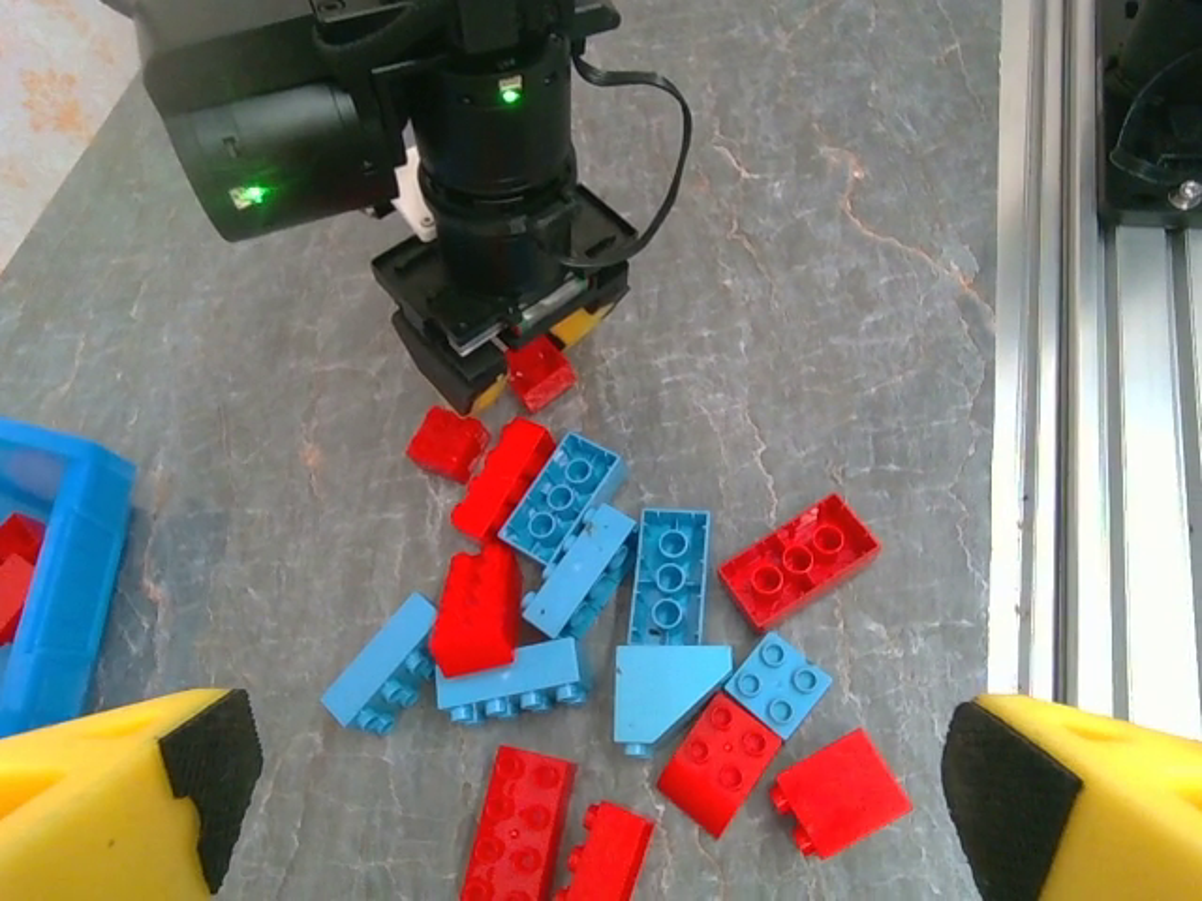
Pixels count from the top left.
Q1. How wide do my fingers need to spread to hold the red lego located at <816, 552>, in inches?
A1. 1.3 in.

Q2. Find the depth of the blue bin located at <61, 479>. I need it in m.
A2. 0.384 m.

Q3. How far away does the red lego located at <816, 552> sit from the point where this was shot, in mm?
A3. 321 mm.

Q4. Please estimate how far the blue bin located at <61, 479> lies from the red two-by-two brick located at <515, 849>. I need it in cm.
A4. 30.0 cm.

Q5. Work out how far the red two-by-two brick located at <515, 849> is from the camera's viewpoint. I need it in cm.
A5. 29.6 cm.

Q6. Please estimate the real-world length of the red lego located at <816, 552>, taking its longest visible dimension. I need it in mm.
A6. 65 mm.

